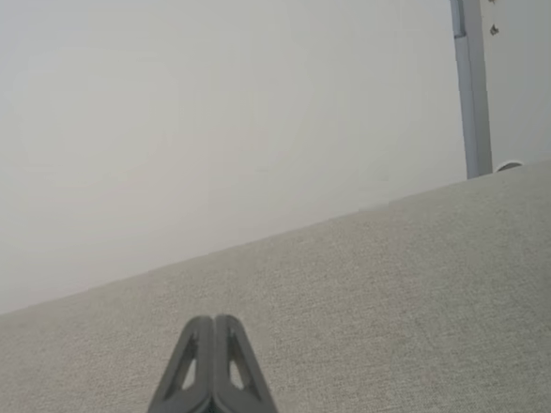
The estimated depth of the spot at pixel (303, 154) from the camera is 62.3 centimetres.
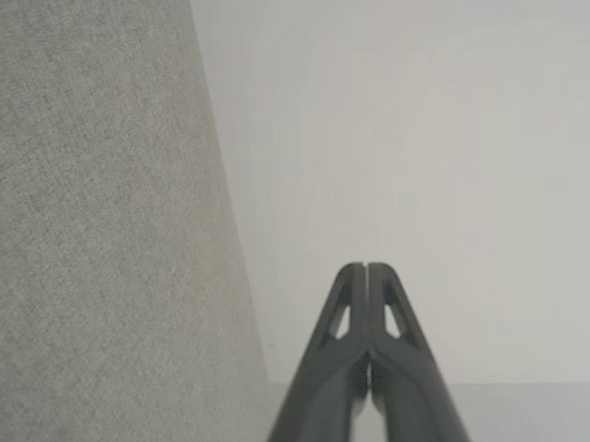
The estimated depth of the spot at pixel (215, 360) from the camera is 41.9 centimetres.
